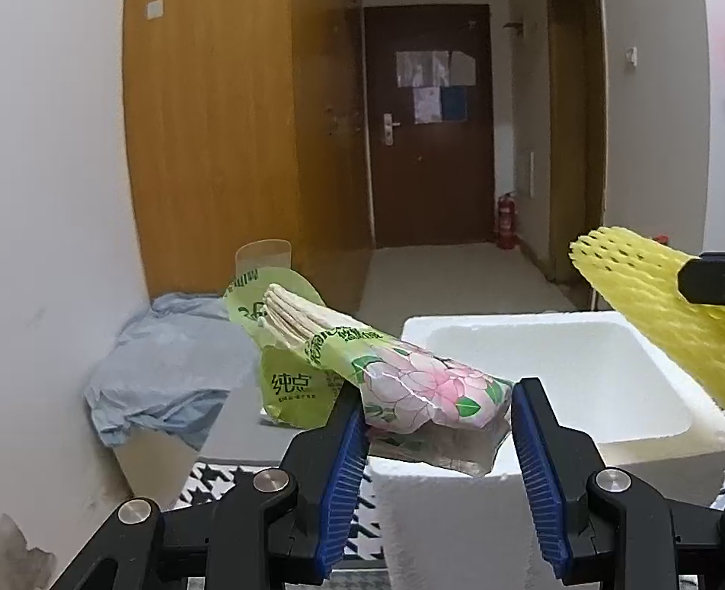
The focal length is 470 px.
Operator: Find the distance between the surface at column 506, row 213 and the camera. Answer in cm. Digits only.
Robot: 365.2
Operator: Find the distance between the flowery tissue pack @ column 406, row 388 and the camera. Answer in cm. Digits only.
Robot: 10.4
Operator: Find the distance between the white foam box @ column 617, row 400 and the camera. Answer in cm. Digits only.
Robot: 28.6
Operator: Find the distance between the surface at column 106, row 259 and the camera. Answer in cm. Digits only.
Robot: 126.0
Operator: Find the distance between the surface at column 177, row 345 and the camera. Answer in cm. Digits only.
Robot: 124.7
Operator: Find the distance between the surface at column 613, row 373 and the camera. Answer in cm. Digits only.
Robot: 29.4
